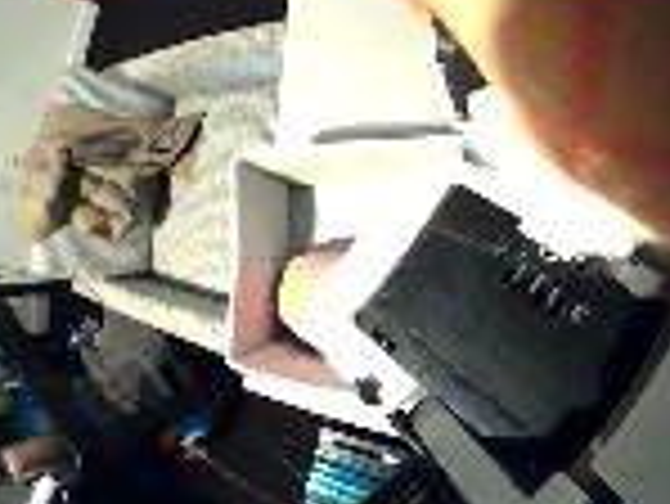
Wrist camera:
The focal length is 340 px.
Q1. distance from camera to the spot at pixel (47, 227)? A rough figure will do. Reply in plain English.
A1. 0.65 m, roughly.

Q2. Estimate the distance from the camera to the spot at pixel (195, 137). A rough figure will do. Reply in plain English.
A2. That's 0.94 m.

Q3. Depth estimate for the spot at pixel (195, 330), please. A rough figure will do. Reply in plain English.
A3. 0.74 m or so.

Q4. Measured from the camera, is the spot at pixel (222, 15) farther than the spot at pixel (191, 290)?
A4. yes

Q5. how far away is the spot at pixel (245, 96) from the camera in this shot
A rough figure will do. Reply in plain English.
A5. About 0.89 m.

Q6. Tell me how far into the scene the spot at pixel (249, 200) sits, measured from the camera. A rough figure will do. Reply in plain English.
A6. Estimated at 0.36 m.

